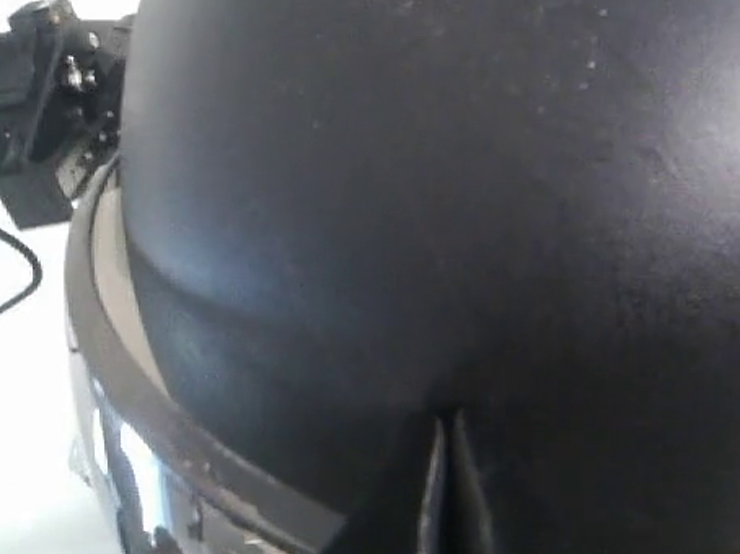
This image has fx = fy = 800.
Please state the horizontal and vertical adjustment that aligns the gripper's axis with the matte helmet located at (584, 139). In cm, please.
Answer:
right 1.9, up 4.8
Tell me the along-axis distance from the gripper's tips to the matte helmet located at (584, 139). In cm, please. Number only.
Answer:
0.6
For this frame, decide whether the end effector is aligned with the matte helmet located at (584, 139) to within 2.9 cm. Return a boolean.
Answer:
False
